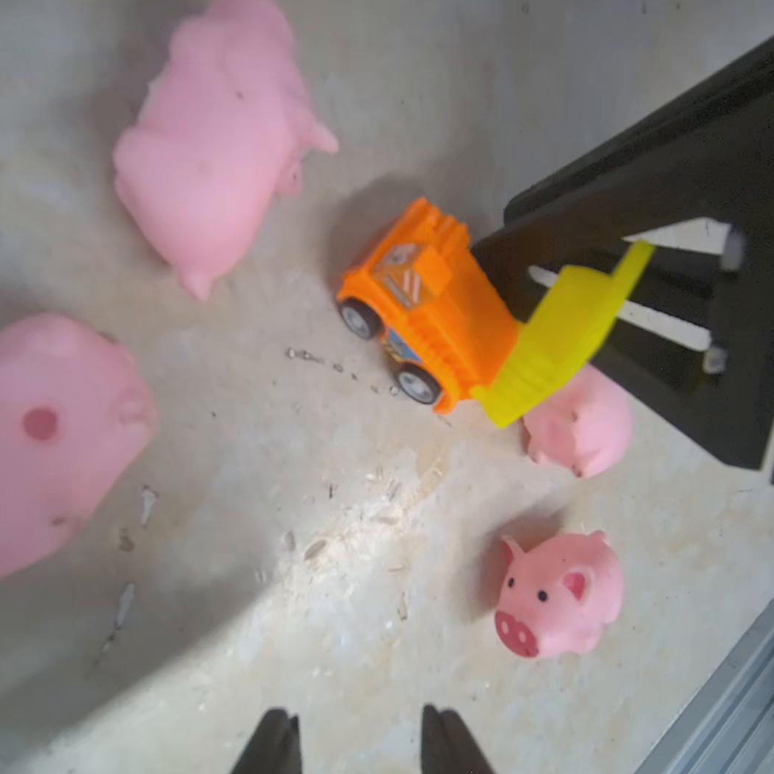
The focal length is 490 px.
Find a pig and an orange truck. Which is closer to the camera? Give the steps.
Pig: at (220, 138), depth ≈ 7.9 cm
Orange truck: at (420, 300), depth ≈ 10.6 cm
Compare the depths: 7.9 < 10.6
Answer: pig
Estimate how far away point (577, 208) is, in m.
0.095
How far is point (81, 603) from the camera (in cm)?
10.3
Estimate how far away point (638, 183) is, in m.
0.083
